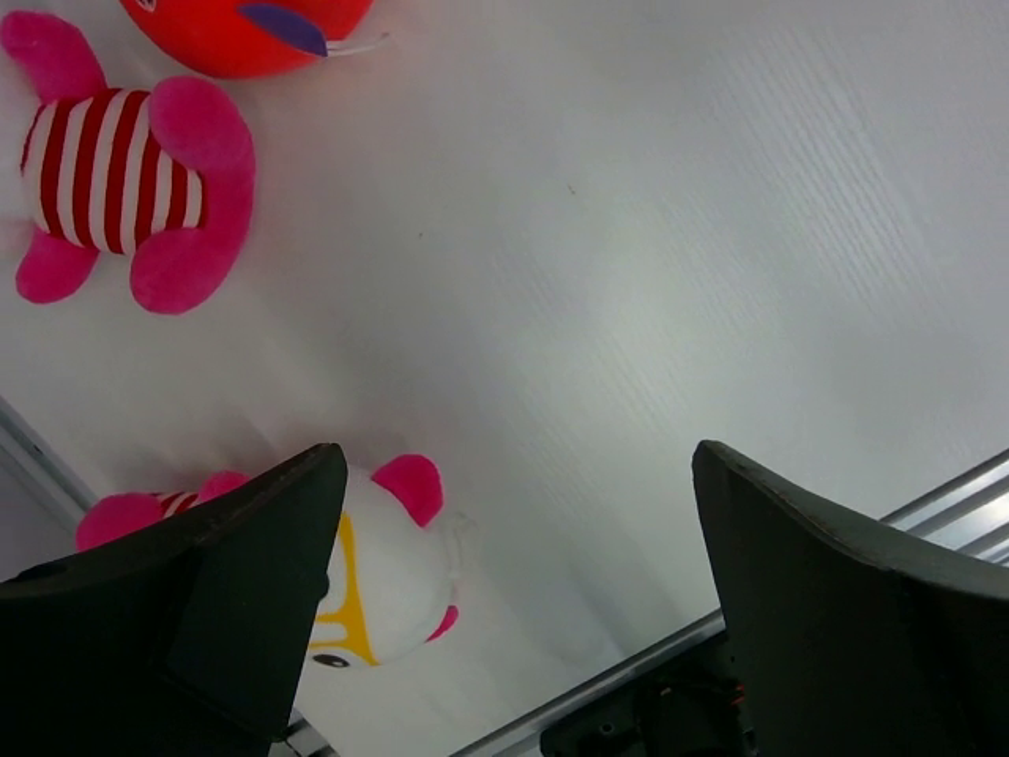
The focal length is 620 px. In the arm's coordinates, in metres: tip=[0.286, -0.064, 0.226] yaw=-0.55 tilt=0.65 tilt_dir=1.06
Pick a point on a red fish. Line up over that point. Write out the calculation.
Red fish: pixel (223, 38)
Going straight down, the gripper lands at: (532, 333)
Error right in the picture ~ -0.126 m
Error up in the picture ~ 0.134 m
Picture right, in the arm's axes = (cos(yaw), sin(yaw)) = (cos(-0.55), sin(-0.55)) = (0.853, -0.523)
Picture up, in the arm's axes = (-sin(yaw), cos(yaw)) = (0.523, 0.853)
Move = error right * picture right + error up * picture up = -0.126 * (0.853, -0.523) + 0.134 * (0.523, 0.853) = (-0.037, 0.180) m
Target = tip + move = (0.286, -0.064) + (-0.037, 0.180) = (0.249, 0.116) m
Distance to move = sqrt((-0.037)**2 + 0.180**2) = 0.184 m
Lined up before the move (within 0.02 m)? 0.184 >= 0.02, so no
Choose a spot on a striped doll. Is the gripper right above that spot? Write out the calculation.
Striped doll: pixel (134, 174)
Going straight down, the gripper lands at: (532, 333)
Error right in the picture ~ -0.180 m
Error up in the picture ~ 0.083 m
Picture right, in the arm's axes = (cos(yaw), sin(yaw)) = (cos(-0.55), sin(-0.55)) = (0.853, -0.523)
Picture up, in the arm's axes = (-sin(yaw), cos(yaw)) = (0.523, 0.853)
Move = error right * picture right + error up * picture up = -0.180 * (0.853, -0.523) + 0.083 * (0.523, 0.853) = (-0.110, 0.165) m
Target = tip + move = (0.286, -0.064) + (-0.110, 0.165) = (0.176, 0.101) m
Distance to move = sqrt((-0.110)**2 + 0.165**2) = 0.198 m
Lined up (within 0.02 m)? 0.198 >= 0.02, so no
